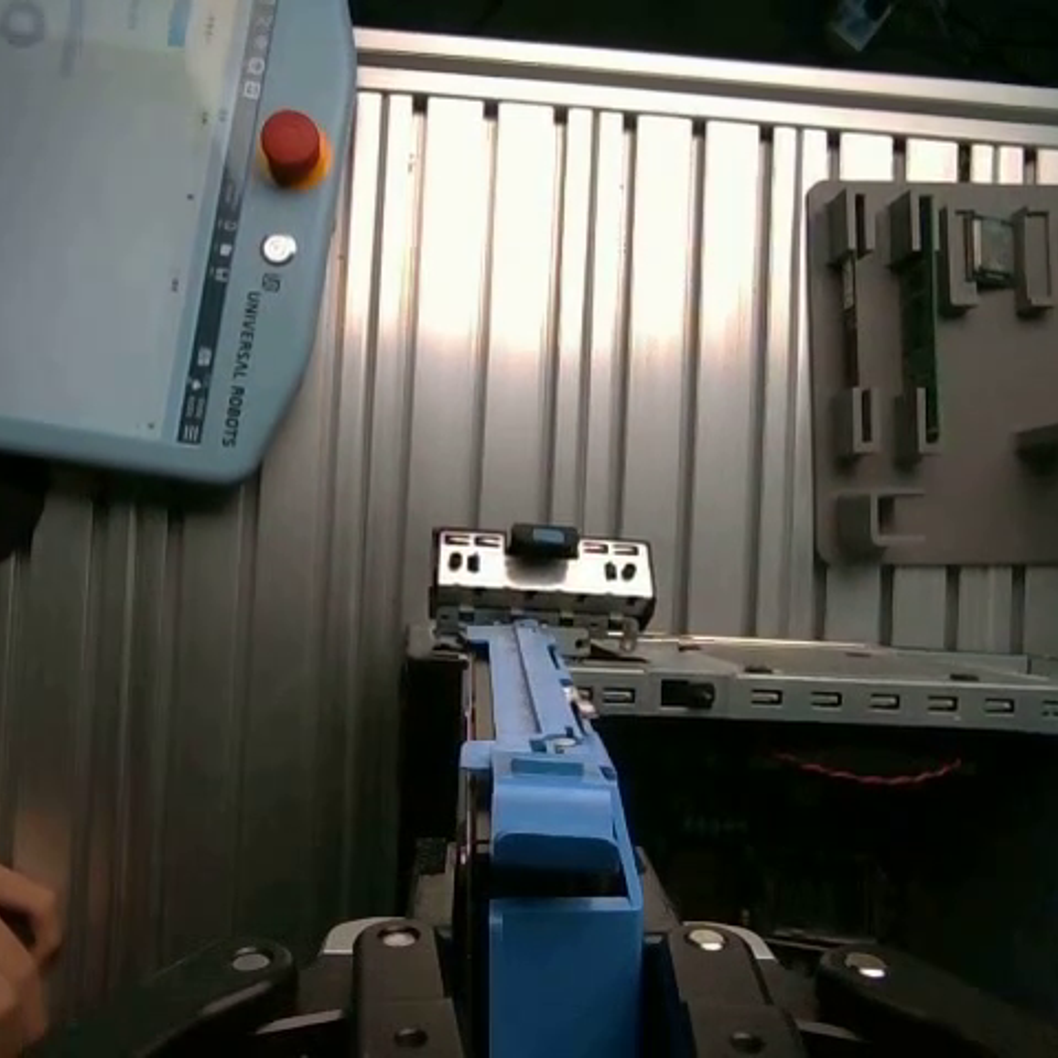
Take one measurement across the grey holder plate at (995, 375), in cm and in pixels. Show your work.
Real size ≈ 21.5 cm
Edge pixels: (989, 186), (989, 563)
Apparent size = 563 - 186 = 377 px
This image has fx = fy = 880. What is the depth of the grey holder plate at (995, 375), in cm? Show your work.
Depth = focal length × real size / apparent size = 880 × 21.5 / 377 = 50.2 cm
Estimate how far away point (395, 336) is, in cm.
48.0
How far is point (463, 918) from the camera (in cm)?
13.0
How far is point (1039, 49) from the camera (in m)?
1.377
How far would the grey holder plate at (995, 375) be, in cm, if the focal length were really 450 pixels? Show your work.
Depth = focal length × real size / apparent size = 450 × 21.5 / 377 = 25.7 cm
